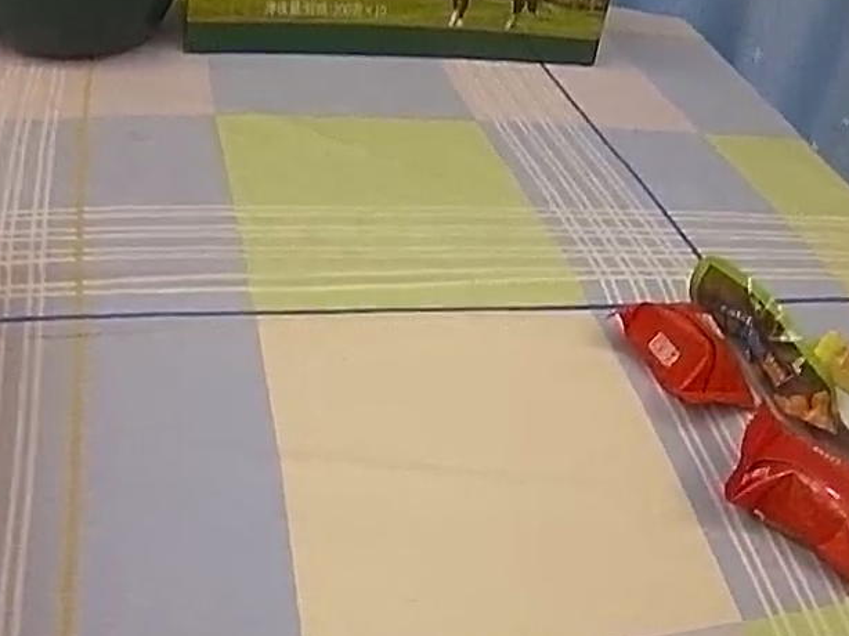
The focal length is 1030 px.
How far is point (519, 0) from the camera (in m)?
0.618
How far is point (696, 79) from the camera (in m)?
0.680
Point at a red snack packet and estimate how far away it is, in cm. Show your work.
Position in the image: (822, 499)
Edges: (783, 531), (836, 456)
Apparent size = √((836 - 783)² + (531 - 456)²) = 92 px
Actual size ≈ 3.3 cm
Distance = focal length · actual size / apparent size = 1030 · 3.3 / 92 = 36.9 cm
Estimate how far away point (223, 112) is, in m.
0.531
